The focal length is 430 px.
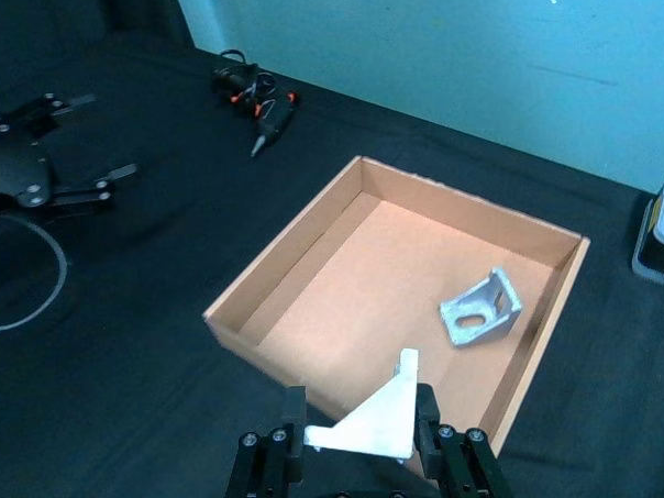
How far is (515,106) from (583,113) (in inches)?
3.90

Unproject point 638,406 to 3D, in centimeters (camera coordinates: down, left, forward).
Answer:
(10.1, -19.6, 27.7)

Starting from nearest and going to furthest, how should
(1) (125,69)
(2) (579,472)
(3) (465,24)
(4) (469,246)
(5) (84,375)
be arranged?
(2) (579,472) < (5) (84,375) < (4) (469,246) < (1) (125,69) < (3) (465,24)

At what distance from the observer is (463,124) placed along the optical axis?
77.3 cm

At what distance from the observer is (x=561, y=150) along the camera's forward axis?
695 millimetres

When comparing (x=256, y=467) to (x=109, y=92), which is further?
(x=109, y=92)

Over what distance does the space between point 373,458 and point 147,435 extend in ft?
0.488

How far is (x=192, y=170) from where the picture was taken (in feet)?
1.508

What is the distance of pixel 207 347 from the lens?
0.322m

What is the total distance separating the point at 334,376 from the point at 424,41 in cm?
61.5

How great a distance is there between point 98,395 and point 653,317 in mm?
405

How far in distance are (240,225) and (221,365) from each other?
0.140 metres

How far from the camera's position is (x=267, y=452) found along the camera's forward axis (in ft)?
0.423

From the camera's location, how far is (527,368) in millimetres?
256

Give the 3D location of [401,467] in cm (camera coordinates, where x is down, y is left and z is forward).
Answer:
(13.2, -4.2, 25.9)

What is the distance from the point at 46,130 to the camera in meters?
0.332

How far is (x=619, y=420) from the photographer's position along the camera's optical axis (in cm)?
27.2

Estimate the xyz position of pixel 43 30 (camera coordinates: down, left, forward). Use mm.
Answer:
(-371, 488, 723)

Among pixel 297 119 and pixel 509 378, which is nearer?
pixel 509 378

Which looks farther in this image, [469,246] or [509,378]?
[469,246]

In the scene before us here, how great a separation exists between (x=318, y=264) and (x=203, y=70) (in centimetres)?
38.3

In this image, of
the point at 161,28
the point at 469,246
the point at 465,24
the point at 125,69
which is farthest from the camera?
the point at 161,28

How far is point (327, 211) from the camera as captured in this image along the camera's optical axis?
1.238ft
